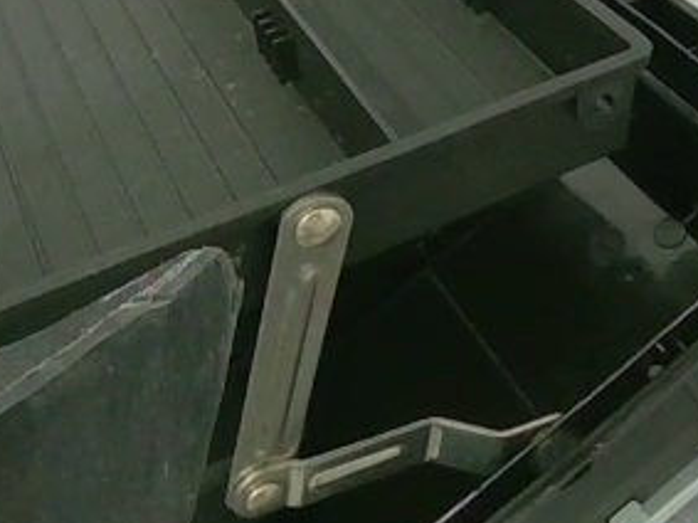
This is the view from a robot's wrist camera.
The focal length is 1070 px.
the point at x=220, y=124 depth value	254 millimetres
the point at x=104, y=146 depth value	255 millimetres
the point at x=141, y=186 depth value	243 millimetres
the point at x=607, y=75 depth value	208 millimetres
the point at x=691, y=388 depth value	258 millimetres
